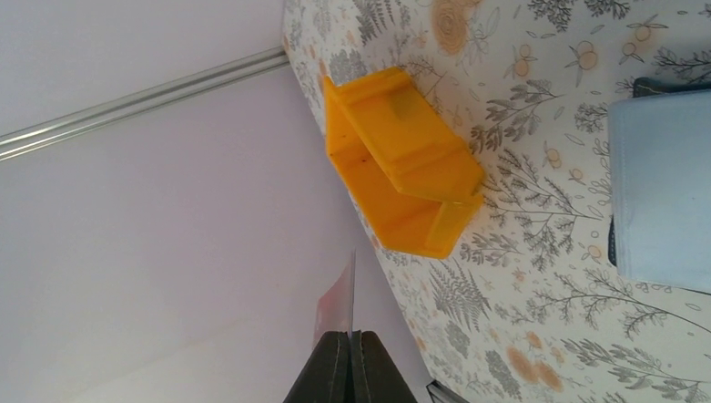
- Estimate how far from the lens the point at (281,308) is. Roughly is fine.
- 73 cm
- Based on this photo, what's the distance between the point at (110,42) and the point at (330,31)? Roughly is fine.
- 32 cm
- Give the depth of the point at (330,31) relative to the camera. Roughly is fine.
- 52 cm
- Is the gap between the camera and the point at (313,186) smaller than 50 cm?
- No
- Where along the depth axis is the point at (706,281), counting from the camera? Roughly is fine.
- 18 cm
